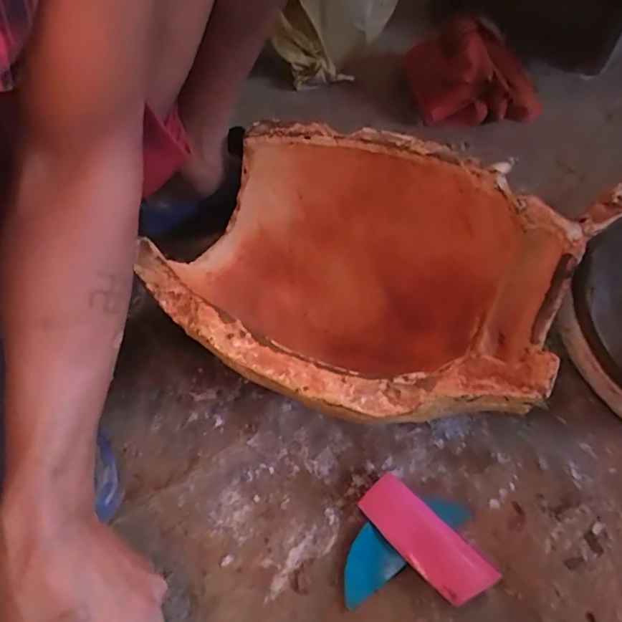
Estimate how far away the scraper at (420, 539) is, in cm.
39.0
